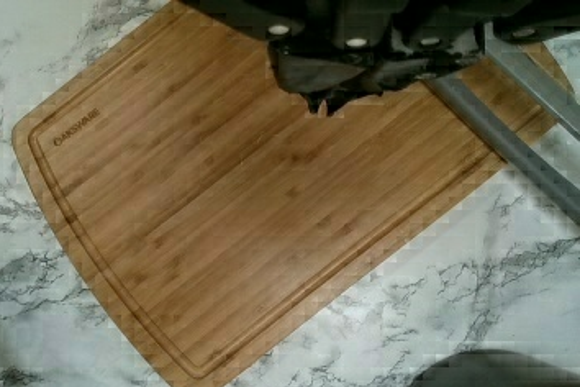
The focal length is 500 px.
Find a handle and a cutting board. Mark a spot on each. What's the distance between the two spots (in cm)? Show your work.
Handle: at (507, 140), depth ≈ 38.8 cm
Cutting board: at (238, 222), depth ≈ 42.4 cm
Gap in the image plane ≈ 21.6 cm
Depth gap = 42.4 − 38.8 = 3.6 cm
Distance = √(gap in the image plane² + depth gap²) = √(21.6² + 3.6²) = 21.9 cm
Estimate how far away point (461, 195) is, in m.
0.40
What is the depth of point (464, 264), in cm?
41.0
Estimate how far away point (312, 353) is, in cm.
41.5
